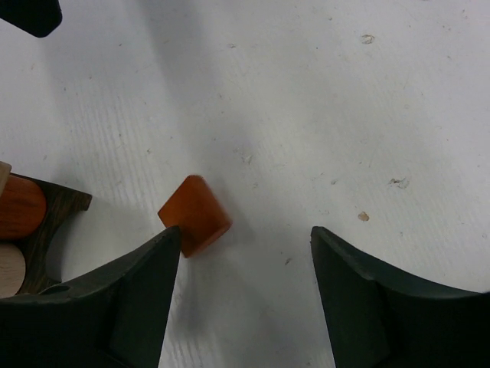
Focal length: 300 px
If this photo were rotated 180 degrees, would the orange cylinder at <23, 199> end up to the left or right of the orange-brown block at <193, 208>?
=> Right
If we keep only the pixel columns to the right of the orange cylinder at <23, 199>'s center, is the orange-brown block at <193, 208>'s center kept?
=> Yes
